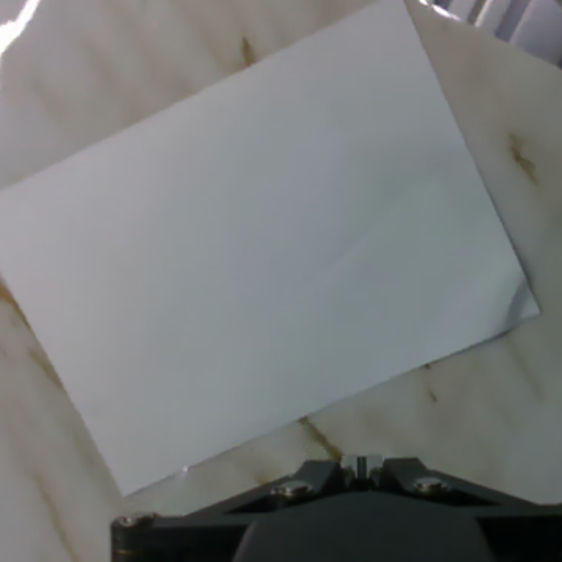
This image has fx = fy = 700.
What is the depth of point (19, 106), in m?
0.43
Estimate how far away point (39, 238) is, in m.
0.44
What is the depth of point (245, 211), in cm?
43.1
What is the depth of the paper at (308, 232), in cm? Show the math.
Real size ~ 29.4 cm
Edge pixels: (54, 361), (468, 152)
Size in pixels = sqrt((468 - 54)**2 + (361 - 152)**2) = 464 px
Depth = focal length * real size / size in pixels = 700 * 29.4 / 464 = 44.4 cm
